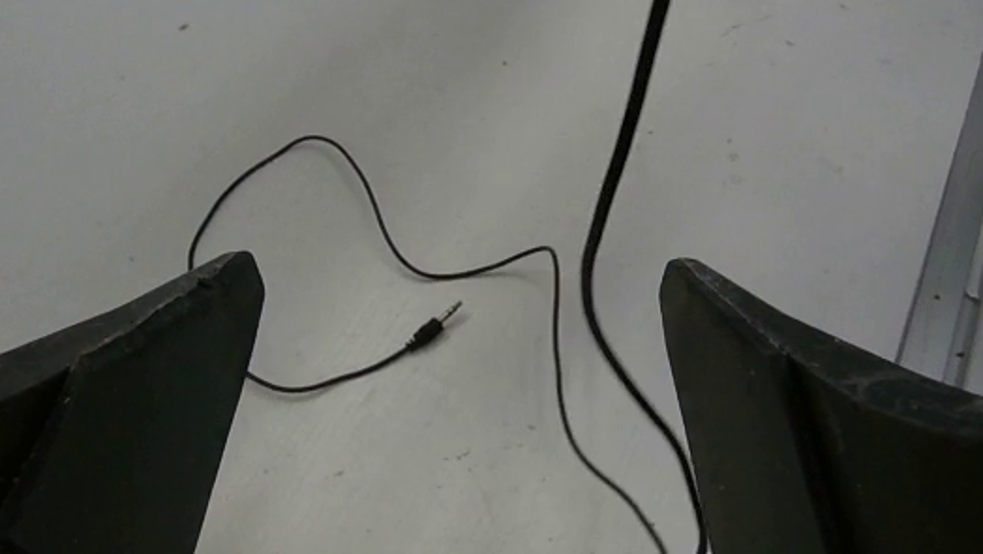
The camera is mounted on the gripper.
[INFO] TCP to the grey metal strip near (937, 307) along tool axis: 4.0in.
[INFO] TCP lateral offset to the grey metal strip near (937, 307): Right: 8.9in.
